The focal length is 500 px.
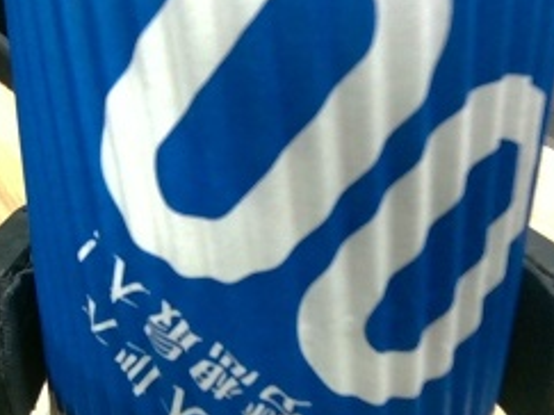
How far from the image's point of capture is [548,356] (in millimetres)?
75

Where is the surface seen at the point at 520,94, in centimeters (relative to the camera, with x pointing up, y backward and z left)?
(1.1, -5.3, -2.4)

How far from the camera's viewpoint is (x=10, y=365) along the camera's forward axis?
0.211 ft

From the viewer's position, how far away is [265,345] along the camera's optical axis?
52 mm

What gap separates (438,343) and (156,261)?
33 mm

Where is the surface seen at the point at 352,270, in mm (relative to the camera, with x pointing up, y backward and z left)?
(-6, -51, -7)

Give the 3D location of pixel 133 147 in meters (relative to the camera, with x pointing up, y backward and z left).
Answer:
(0.006, -0.046, 0.014)

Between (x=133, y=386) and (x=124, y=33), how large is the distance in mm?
39

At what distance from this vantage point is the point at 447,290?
0.186 feet

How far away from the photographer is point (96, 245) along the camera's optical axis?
5.2cm

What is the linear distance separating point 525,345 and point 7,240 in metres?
0.079

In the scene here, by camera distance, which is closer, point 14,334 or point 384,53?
point 384,53

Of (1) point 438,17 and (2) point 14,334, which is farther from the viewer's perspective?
(2) point 14,334

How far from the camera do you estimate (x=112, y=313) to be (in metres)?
0.054

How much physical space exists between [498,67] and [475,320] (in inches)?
1.15

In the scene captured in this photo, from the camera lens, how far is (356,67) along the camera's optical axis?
0.043 meters

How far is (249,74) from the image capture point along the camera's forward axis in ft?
0.140

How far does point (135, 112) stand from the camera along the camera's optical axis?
4.5 cm
